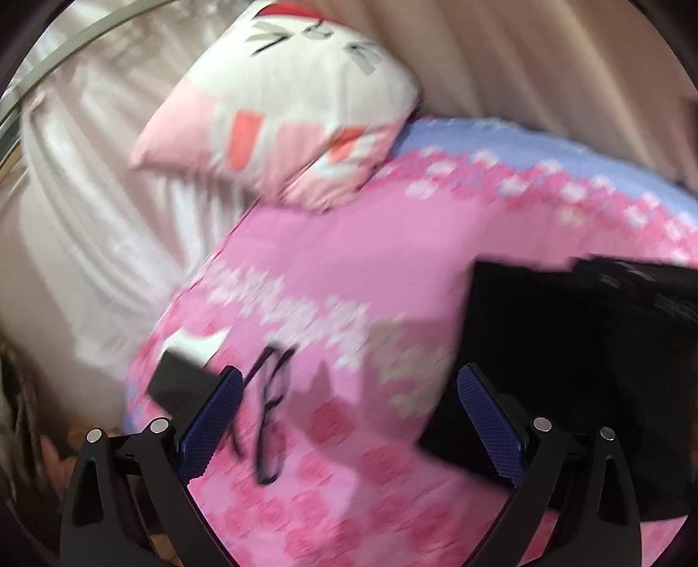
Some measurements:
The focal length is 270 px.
depth at the pink rose-print bedsheet at column 371, row 262 (millimeters):
273
the point at column 161, row 346 camera distance (millimeters):
318
depth at the dark phone at column 179, row 380 (millimeters):
258
distance to the point at column 477, row 195 minus distance to the point at column 236, row 380 (millimeters):
182
camera depth of the point at column 212, row 467 (millimeters):
190
range to the point at column 143, row 229 (millimeters):
289
the point at column 248, row 433 camera range (millimeters):
206
